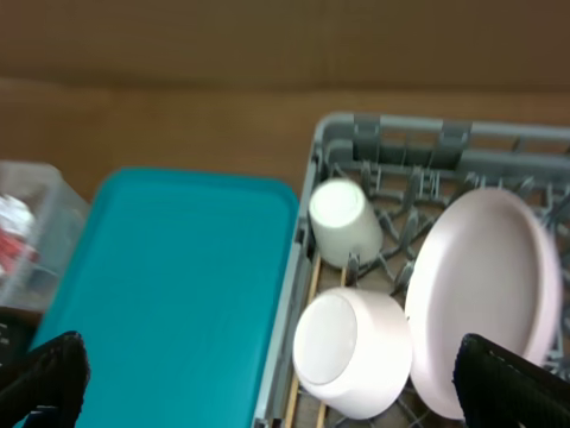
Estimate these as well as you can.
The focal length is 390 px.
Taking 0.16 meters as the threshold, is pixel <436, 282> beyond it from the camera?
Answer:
Yes
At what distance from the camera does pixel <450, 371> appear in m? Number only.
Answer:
0.331
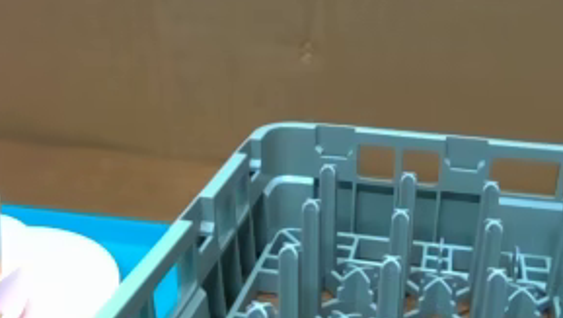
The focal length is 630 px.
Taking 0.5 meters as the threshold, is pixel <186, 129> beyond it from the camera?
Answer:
Yes
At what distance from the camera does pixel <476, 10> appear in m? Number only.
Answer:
0.549
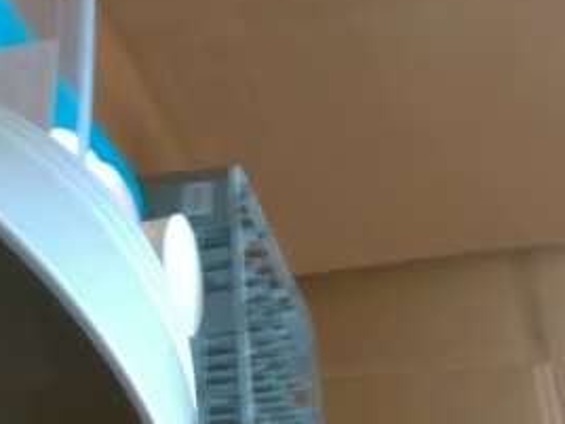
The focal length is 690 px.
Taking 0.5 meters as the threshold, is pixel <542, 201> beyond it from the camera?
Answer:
Yes
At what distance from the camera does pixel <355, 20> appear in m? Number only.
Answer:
0.700
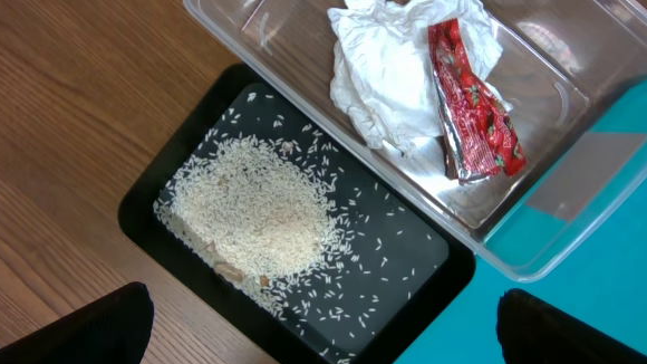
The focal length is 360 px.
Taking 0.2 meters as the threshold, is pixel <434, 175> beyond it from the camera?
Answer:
Yes
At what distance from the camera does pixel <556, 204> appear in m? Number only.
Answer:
0.274
